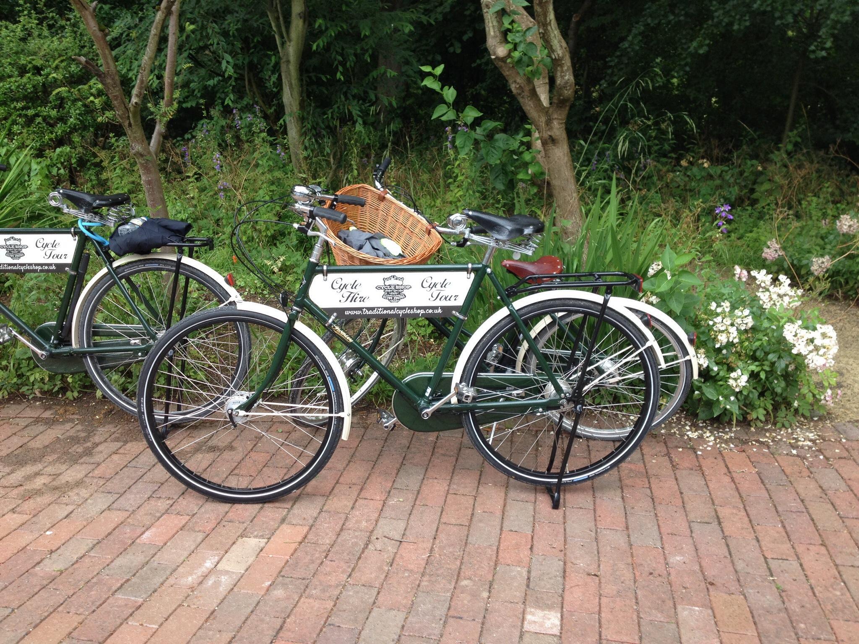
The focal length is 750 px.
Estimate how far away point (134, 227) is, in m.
3.727
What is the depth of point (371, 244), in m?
3.408
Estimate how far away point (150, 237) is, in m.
3.641
